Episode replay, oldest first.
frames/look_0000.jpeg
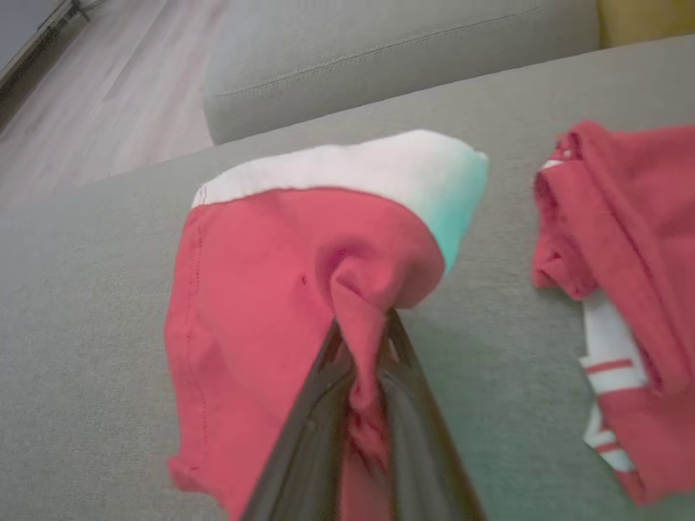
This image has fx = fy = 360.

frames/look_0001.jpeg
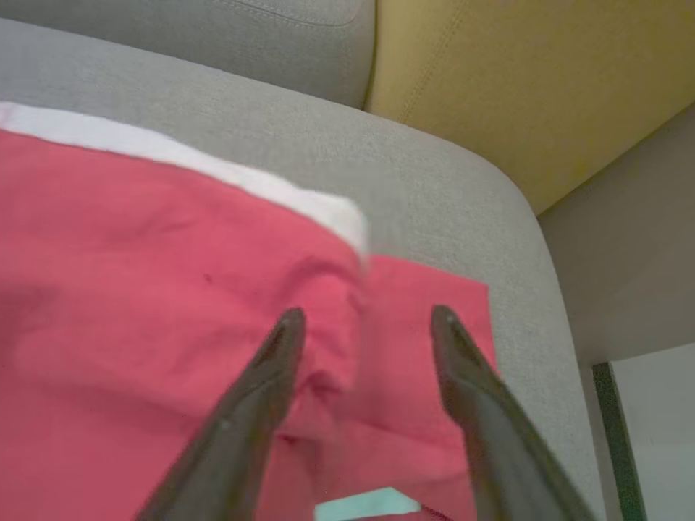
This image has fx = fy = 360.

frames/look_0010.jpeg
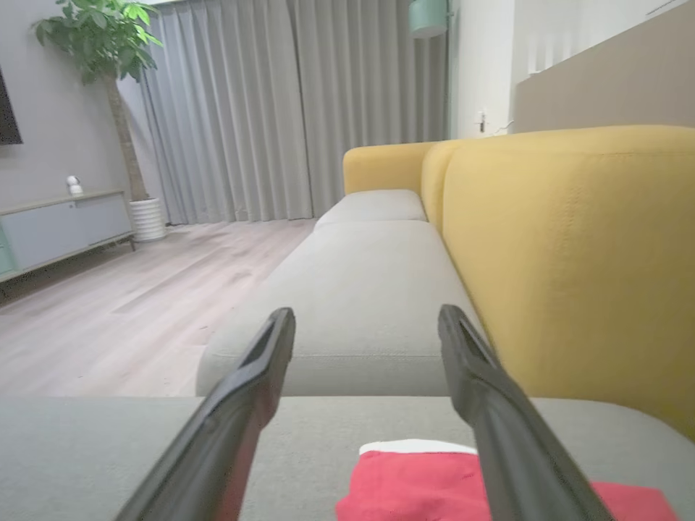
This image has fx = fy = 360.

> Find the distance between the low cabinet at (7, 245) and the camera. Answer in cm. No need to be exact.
Approximately 203 cm
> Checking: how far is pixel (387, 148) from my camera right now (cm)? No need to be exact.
Approximately 285 cm
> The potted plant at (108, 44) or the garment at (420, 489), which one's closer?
The garment
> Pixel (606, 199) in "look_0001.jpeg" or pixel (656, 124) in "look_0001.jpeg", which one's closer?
Pixel (656, 124) in "look_0001.jpeg"
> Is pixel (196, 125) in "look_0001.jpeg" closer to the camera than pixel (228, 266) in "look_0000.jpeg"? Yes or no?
No
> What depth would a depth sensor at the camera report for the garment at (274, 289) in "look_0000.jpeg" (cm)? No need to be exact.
Approximately 12 cm
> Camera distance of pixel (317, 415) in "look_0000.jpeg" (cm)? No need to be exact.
Approximately 6 cm
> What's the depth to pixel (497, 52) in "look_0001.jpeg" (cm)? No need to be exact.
Approximately 33 cm
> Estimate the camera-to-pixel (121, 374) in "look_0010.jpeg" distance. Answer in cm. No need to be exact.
Approximately 123 cm
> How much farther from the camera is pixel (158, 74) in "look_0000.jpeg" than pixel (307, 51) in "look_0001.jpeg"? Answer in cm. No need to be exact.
116 cm
